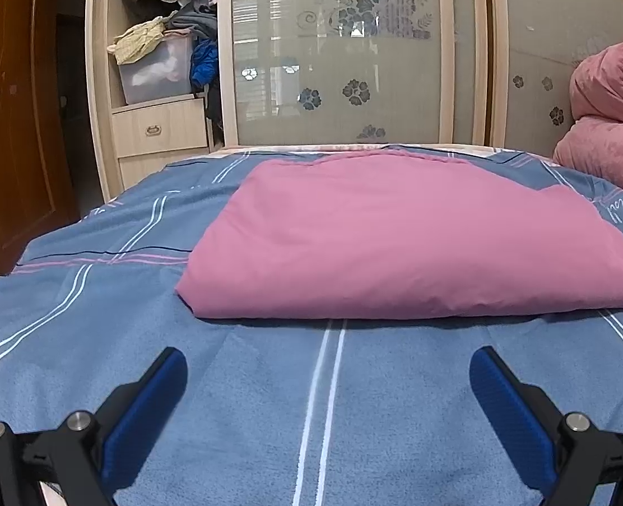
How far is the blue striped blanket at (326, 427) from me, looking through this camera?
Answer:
The camera's distance to the blue striped blanket at (326, 427) comes out to 20.1 cm.
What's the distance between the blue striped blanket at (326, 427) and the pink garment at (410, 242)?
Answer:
As the crow flies, the blue striped blanket at (326, 427) to the pink garment at (410, 242) is 17.2 cm.
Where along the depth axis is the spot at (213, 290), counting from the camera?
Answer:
By my estimate, the spot at (213, 290) is 29.1 cm from the camera.
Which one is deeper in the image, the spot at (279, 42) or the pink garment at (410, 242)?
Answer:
For the pink garment at (410, 242) versus the spot at (279, 42), the deeper object is the spot at (279, 42).
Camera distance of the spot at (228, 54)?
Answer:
The distance from the camera to the spot at (228, 54) is 103.0 cm.
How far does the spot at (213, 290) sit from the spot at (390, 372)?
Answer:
Between the spot at (390, 372) and the spot at (213, 290), the distance is 16.2 cm.
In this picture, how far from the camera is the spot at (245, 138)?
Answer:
The distance from the camera to the spot at (245, 138) is 118.2 cm.
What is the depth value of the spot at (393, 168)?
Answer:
The camera sees the spot at (393, 168) at a depth of 44.3 cm.
